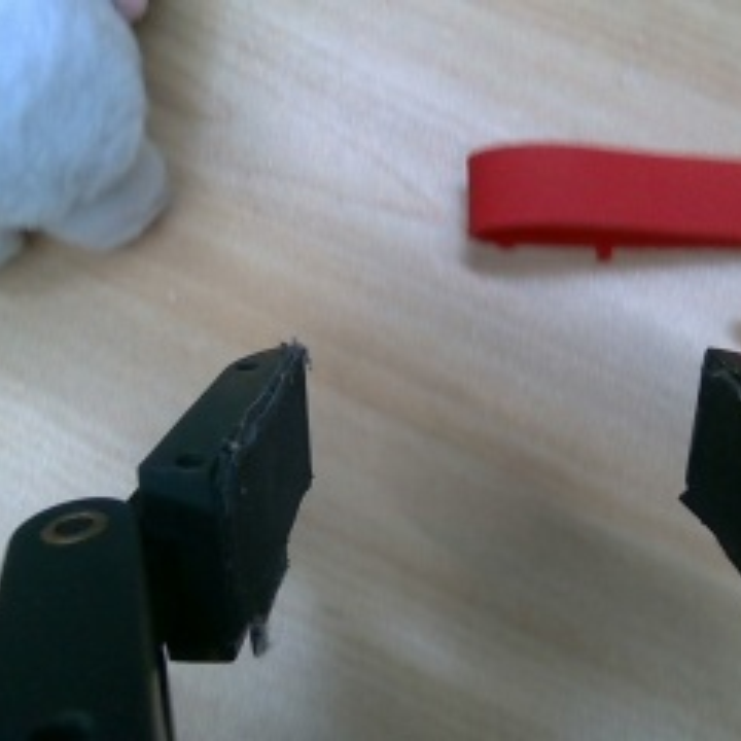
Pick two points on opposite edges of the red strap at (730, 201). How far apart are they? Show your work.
Actual size ≈ 1.7 cm
Endpoints: (728, 244), (733, 161)
Size in the image = √((733 − 728)² + (244 − 161)²) = 83 px
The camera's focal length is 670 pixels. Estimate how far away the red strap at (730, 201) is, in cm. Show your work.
Depth = focal length × actual size / size in the image = 670 × 1.7 / 83 = 13.7 cm
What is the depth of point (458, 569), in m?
0.128
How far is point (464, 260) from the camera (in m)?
0.138
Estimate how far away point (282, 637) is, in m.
0.125
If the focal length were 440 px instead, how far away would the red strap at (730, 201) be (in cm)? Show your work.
Depth = focal length × actual size / size in the image = 440 × 1.7 / 83 = 9.0 cm
